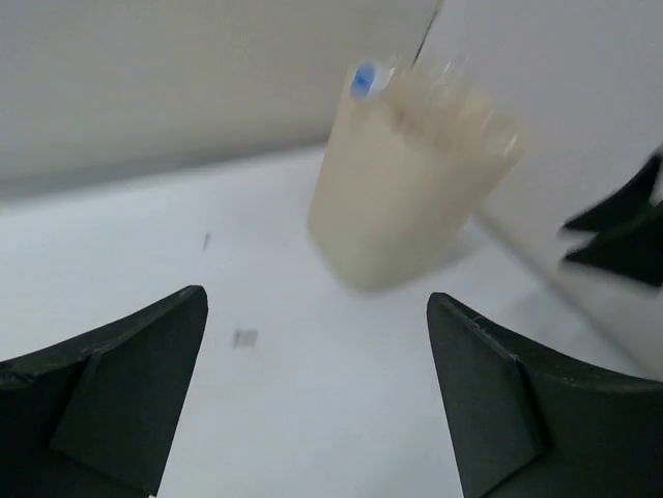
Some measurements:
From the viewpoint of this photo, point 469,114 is 56 cm away.
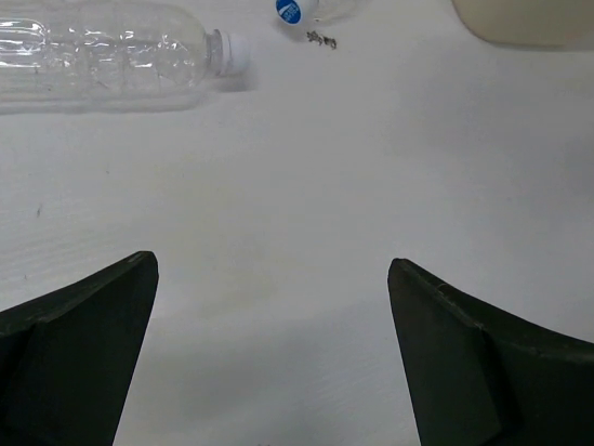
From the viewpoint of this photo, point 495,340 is 8 cm away.
